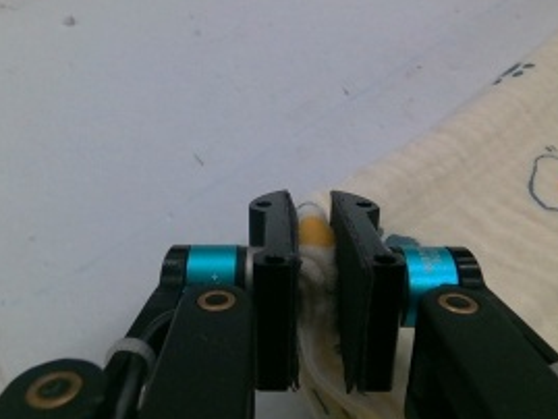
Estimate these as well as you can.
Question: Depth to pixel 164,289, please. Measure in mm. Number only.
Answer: 82

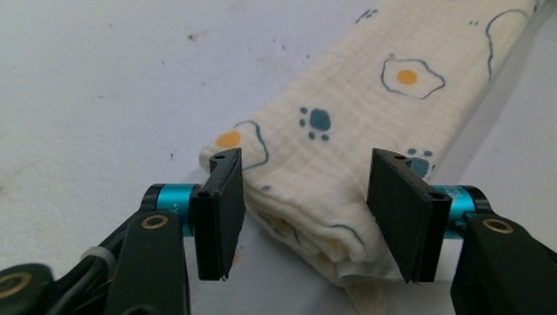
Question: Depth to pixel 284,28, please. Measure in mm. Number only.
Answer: 186

